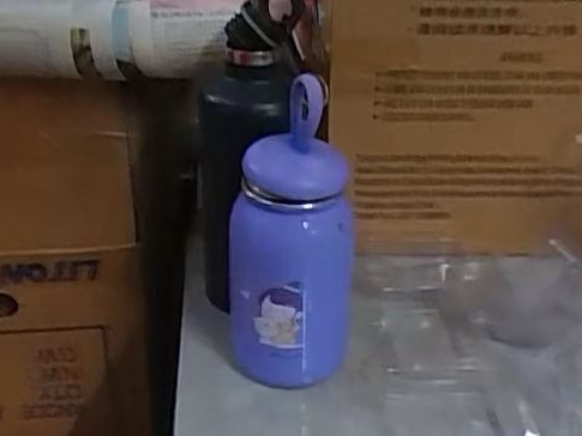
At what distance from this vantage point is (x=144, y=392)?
745 mm

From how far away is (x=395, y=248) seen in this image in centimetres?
62.6

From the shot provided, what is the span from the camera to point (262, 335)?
1.529 feet

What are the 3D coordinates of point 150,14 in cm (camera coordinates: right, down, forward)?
(-9.7, -14.1, 52.3)

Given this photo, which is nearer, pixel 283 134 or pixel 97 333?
pixel 283 134

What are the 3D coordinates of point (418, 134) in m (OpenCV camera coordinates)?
(0.099, -0.065, 0.587)

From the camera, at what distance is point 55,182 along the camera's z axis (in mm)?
615

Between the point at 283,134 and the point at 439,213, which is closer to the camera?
the point at 283,134

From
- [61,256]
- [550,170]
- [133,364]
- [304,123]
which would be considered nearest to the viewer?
[304,123]

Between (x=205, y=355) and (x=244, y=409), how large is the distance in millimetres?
59

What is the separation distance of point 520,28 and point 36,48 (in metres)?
0.342

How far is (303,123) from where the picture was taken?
449 millimetres

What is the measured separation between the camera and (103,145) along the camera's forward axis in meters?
0.607

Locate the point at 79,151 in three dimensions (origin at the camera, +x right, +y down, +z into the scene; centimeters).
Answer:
(-16.9, -5.3, 60.4)

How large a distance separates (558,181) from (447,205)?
0.295 ft

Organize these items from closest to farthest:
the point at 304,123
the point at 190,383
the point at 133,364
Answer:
1. the point at 304,123
2. the point at 190,383
3. the point at 133,364

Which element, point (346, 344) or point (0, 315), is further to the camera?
point (0, 315)

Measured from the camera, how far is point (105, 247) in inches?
26.02

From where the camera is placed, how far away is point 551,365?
1.639 ft

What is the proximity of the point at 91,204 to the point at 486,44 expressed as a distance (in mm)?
342

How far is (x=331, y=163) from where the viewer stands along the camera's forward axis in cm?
43.1

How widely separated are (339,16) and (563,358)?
14.19 inches

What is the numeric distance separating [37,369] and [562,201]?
50.0cm
